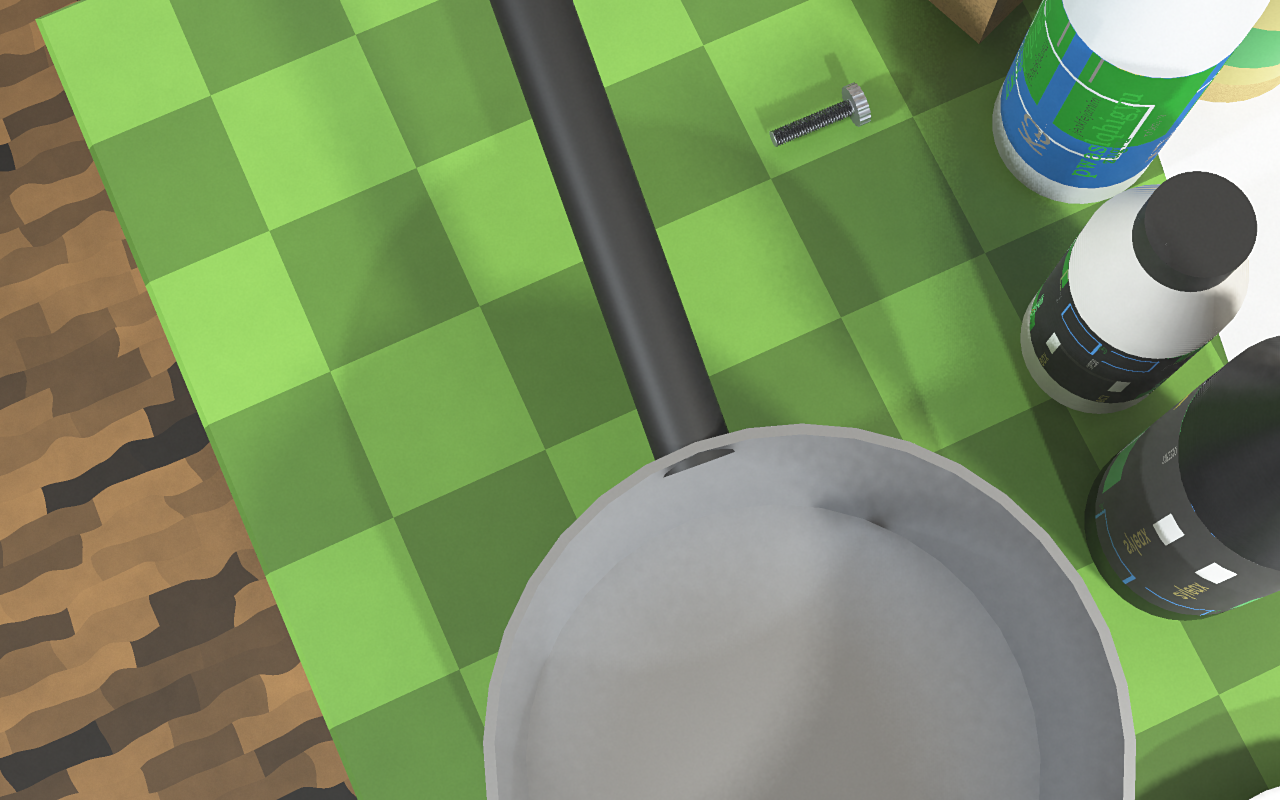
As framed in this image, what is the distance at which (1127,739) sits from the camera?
1.558 feet

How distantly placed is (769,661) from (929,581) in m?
0.057

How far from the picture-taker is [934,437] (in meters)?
0.591

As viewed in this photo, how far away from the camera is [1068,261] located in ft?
1.751

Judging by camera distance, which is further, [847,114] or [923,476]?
[847,114]

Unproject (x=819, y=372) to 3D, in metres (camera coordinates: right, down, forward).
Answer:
(0.059, -0.009, 0.597)

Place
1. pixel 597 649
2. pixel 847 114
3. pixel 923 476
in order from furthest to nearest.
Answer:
pixel 847 114 → pixel 597 649 → pixel 923 476

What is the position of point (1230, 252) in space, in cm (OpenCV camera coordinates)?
(15.7, -3.9, 48.4)

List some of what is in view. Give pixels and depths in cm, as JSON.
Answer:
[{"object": "bottle", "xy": [1140, 291], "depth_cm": 50.3}]

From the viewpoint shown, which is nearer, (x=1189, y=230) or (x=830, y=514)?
(x=1189, y=230)

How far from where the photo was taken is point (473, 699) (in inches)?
22.50

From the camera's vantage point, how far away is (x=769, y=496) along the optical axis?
0.569m

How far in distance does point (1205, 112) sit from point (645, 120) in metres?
0.190

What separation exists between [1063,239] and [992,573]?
0.420ft

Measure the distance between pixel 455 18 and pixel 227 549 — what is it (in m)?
0.879

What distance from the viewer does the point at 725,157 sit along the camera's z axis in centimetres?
61.4

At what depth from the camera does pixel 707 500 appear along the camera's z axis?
0.558m

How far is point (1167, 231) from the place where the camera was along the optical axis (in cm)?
48.5
